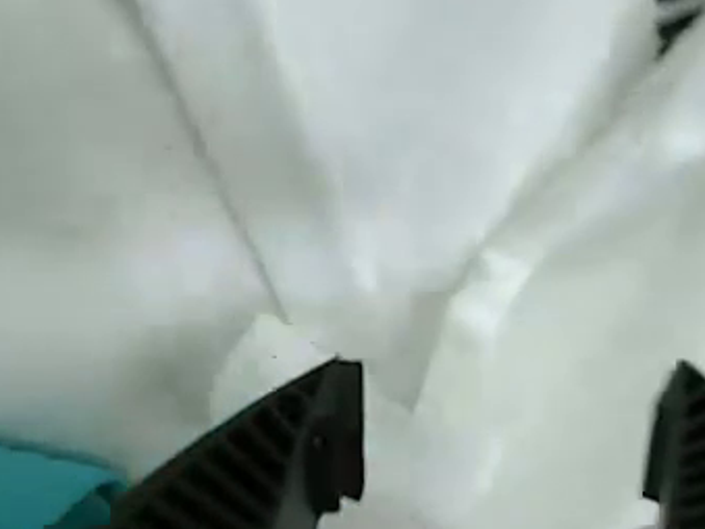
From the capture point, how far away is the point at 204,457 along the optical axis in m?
0.110

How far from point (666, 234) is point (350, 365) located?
7.1cm

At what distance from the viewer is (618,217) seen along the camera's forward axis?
166 mm

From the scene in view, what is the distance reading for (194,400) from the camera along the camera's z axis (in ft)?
0.576

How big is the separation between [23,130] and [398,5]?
5.6 centimetres

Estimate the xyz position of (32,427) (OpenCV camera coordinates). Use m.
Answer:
(-0.057, 0.029, 0.172)

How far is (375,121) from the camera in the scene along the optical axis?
0.480 ft

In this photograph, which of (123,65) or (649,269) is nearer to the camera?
(123,65)

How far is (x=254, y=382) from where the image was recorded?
174 mm

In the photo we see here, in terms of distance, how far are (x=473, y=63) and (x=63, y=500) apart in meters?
0.102

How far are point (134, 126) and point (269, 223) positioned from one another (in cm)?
2.7

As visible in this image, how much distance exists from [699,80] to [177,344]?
9.9cm

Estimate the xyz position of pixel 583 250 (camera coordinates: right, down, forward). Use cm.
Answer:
(4.2, -0.2, 16.9)

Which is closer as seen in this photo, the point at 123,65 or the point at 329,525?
the point at 123,65

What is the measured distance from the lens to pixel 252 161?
0.147 metres

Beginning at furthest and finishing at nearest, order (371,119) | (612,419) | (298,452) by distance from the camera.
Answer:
1. (612,419)
2. (371,119)
3. (298,452)

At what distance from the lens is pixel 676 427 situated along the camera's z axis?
111mm

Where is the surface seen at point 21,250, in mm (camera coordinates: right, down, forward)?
(-51, -2, 150)

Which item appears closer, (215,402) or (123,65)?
(123,65)

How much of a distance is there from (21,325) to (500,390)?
3.55 inches

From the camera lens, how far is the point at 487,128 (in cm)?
15.0

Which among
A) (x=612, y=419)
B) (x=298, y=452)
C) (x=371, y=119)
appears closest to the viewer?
(x=298, y=452)

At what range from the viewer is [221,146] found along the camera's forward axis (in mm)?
144
